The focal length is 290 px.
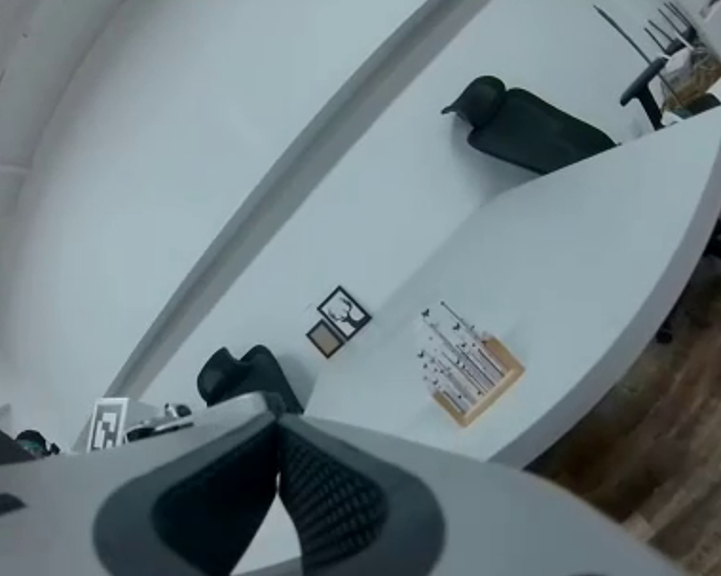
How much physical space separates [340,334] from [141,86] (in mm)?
1525

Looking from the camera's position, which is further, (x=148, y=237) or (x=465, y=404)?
(x=148, y=237)

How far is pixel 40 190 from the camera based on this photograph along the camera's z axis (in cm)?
101.6

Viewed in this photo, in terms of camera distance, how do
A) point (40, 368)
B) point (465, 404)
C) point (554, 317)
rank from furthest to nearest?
point (40, 368) → point (554, 317) → point (465, 404)

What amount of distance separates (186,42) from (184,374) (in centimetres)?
167.1

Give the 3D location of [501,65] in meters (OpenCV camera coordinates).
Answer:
(0.641, -0.914, 1.011)

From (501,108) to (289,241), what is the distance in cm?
98.1

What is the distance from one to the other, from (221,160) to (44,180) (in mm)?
1318

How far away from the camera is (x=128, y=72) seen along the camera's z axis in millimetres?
919

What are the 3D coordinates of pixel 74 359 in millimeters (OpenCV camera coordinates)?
(-1678, 461, 1172)

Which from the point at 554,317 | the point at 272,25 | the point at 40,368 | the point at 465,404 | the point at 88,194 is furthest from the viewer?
the point at 40,368

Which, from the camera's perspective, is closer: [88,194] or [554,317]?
[554,317]

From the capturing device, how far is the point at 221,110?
963 mm

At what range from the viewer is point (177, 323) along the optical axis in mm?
1240

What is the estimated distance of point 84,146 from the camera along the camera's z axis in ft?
3.213

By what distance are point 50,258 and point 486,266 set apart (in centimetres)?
214.8

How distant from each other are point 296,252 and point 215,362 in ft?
1.954

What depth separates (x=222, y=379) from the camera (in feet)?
3.646

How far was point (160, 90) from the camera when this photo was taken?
0.941 meters

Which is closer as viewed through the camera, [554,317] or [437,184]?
[554,317]

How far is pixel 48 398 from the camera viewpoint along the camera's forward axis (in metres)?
1.245

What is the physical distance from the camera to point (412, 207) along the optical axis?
113.4 cm

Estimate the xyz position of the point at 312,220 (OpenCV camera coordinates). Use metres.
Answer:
(-0.194, -0.279, 1.154)
